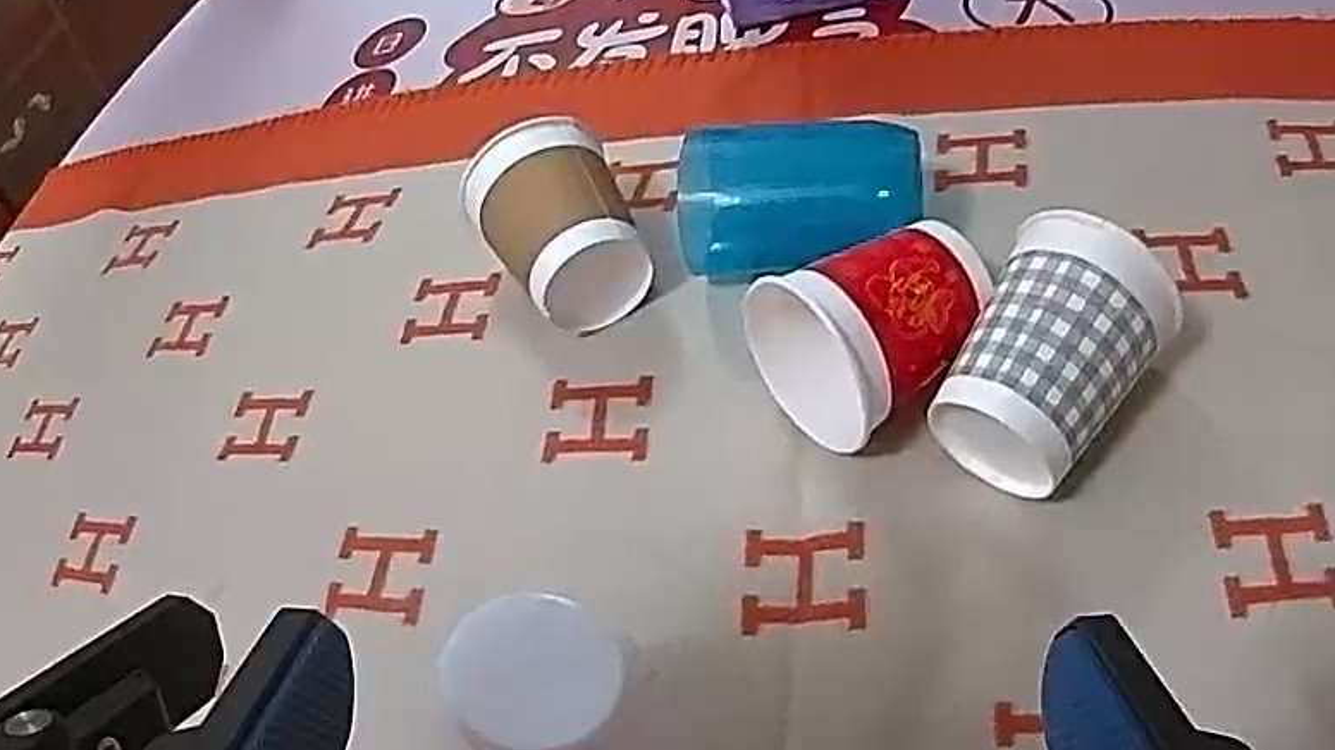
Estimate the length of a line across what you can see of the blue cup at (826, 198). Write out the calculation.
Physical span ≈ 10.9 cm
Edge pixels: (679, 204), (923, 195)
Span in pixels = √((923 − 679)² + (204 − 195)²) = 244 px
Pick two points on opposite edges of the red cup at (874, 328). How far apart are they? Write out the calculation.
Physical span ≈ 6.4 cm
Edge pixels: (846, 250), (903, 407)
Span in pixels = √((903 − 846)² + (407 − 250)²) = 167 px
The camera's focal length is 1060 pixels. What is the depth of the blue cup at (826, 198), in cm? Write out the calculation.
Depth = focal length × physical span / span in pixels = 1060 × 10.9 / 244 = 47.4 cm
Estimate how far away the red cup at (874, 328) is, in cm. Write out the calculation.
Depth = focal length × physical span / span in pixels = 1060 × 6.4 / 167 = 40.6 cm
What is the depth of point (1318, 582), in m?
0.339
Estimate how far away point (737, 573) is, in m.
0.402
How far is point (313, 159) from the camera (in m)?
0.674
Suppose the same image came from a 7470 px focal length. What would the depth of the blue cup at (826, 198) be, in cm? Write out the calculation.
Depth = focal length × physical span / span in pixels = 7470 × 10.9 / 244 = 333.7 cm
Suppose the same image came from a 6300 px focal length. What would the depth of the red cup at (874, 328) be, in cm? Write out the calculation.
Depth = focal length × physical span / span in pixels = 6300 × 6.4 / 167 = 241.4 cm
